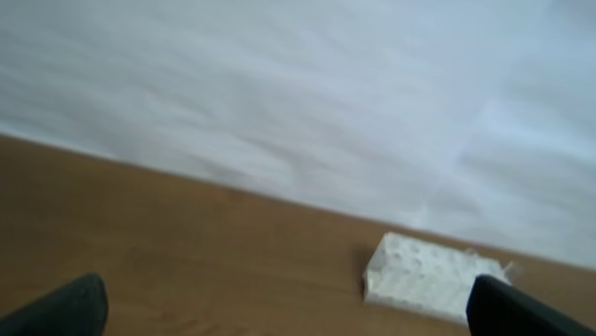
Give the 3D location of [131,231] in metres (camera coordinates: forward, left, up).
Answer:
(0.537, 0.245, -0.092)

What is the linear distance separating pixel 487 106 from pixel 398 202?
0.218m

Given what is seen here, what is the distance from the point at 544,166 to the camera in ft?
2.042

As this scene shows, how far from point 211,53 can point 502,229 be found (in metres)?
0.604

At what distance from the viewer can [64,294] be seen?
0.268 feet

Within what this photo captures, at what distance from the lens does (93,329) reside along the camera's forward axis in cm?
9.2

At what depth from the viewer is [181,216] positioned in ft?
1.920

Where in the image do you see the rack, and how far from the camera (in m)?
[429, 278], 0.513 m

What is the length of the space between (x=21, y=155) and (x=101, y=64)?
0.712ft

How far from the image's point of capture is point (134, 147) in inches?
24.99

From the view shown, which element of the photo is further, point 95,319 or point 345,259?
point 345,259

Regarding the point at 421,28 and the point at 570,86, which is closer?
the point at 421,28

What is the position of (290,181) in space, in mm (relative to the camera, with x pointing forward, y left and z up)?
(661, 14, -24)

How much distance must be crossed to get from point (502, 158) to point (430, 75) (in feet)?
0.659

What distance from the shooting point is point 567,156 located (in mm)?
610

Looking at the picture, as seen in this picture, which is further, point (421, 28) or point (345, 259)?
point (345, 259)

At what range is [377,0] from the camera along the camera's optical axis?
19.07 inches

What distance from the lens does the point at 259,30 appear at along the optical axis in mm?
512
